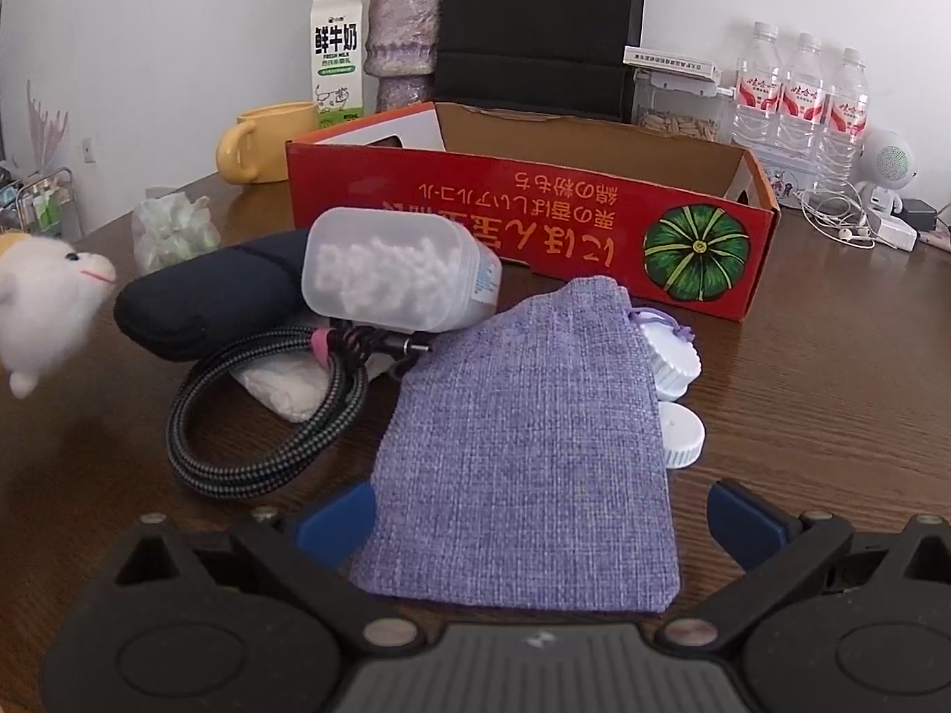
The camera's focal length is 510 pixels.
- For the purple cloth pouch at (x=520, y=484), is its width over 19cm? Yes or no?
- No
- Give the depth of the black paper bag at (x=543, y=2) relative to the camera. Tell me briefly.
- Around 51.6cm.
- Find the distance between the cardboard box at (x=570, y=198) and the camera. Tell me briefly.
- 27.6cm from the camera.
